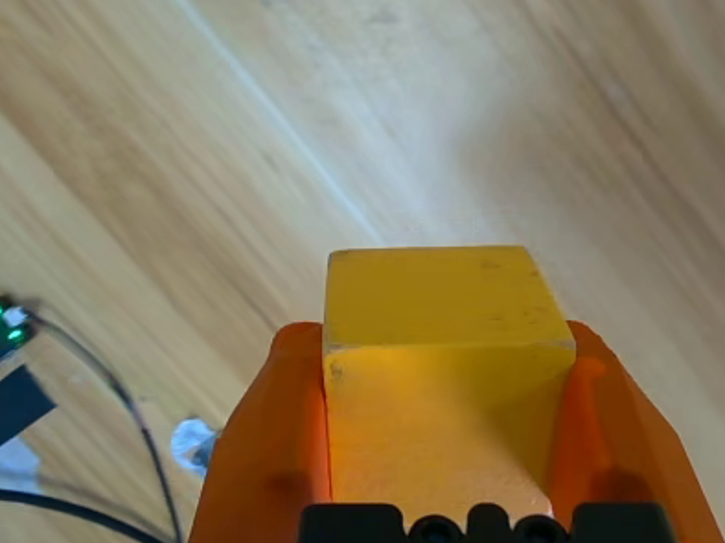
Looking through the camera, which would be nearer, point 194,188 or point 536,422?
point 536,422

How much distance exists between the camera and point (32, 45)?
0.289m

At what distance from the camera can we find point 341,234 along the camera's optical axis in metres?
0.285

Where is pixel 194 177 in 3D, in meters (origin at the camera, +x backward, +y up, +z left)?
(-0.292, 0.037, 0.066)

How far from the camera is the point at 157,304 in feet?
1.030

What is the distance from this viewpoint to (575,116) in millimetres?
252

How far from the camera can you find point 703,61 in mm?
237

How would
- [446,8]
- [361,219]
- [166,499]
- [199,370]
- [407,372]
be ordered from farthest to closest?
[166,499]
[199,370]
[361,219]
[446,8]
[407,372]

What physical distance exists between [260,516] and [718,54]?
21.9 centimetres

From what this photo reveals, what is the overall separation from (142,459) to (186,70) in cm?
18.0

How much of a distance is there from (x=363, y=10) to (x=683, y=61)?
111mm

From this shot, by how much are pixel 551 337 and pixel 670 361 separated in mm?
175

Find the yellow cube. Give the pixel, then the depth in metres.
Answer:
(446, 330), 0.124 metres

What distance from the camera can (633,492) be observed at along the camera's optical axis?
3.74 inches

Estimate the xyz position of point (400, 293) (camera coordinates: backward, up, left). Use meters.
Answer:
(-0.135, -0.004, -0.007)

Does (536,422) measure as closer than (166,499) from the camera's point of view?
Yes

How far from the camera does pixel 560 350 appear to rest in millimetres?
120

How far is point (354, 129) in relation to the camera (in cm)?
27.1
